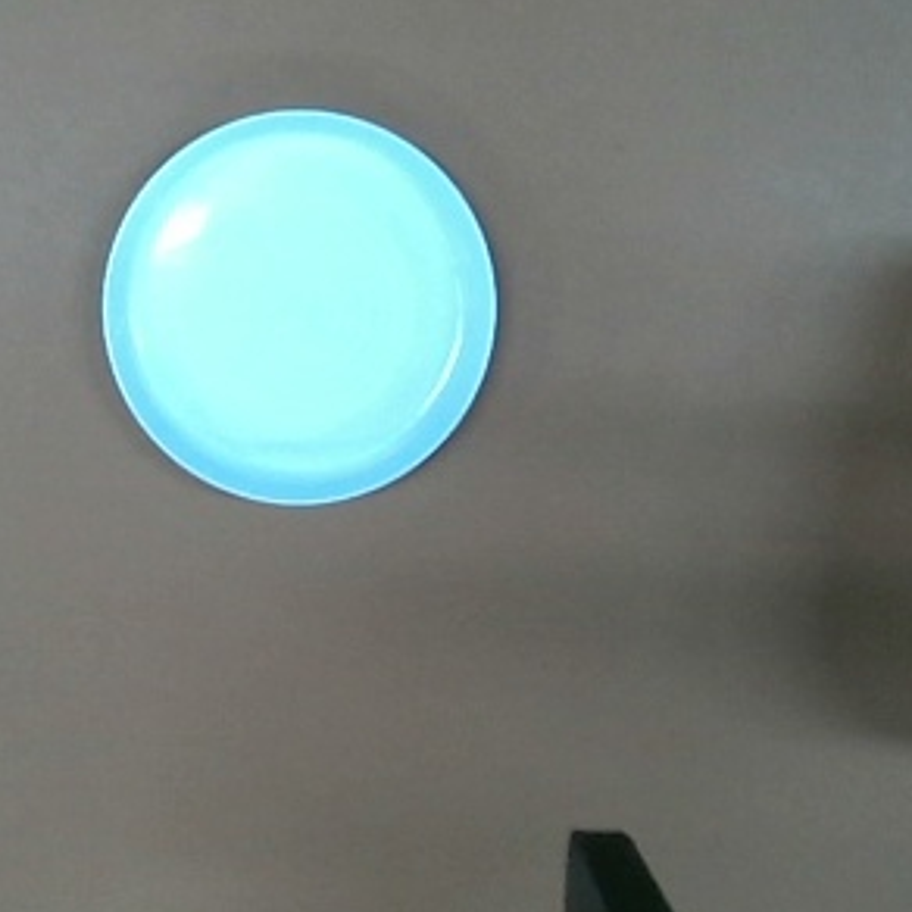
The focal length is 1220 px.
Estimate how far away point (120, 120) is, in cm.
58.0
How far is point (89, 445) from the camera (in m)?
0.60
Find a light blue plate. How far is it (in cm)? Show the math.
Location: (298, 295)
Endpoints: (212, 132), (388, 484)
Apparent size = sqrt((388 - 212)^2 + (484 - 132)^2) = 394 px
True size ≈ 18.6 cm
Depth = focal length * true size / apparent size = 1220 * 18.6 / 394 = 57.6 cm
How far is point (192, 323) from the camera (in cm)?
58.9
